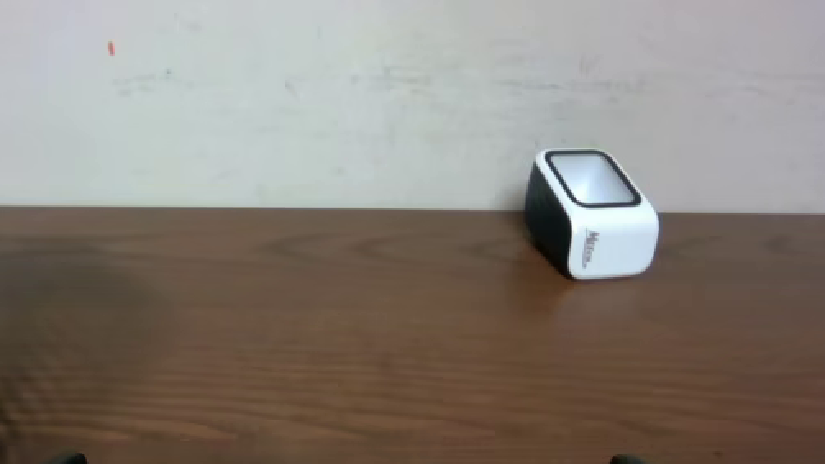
What's the grasp width for the scanner? Roughly is fine.
Answer:
Maybe 12 cm.
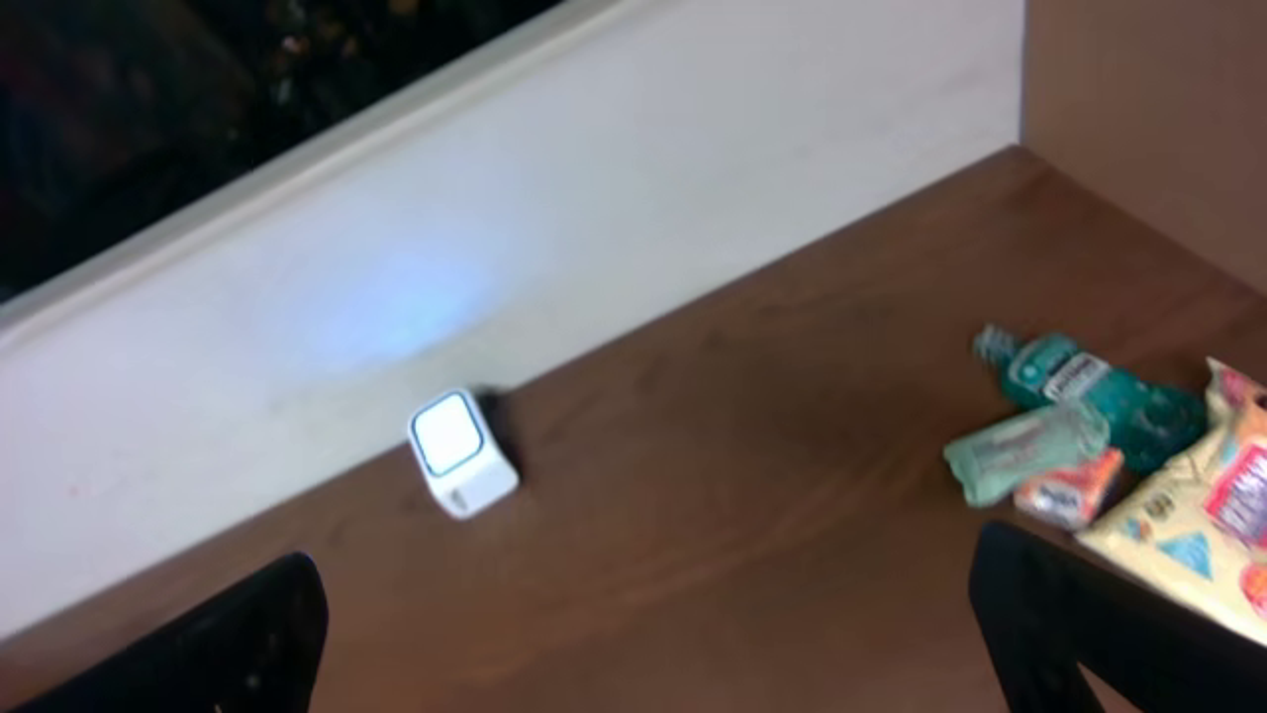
What's the grasp width for the small pouch? Roughly is fine.
Answer:
Maybe 5 cm.
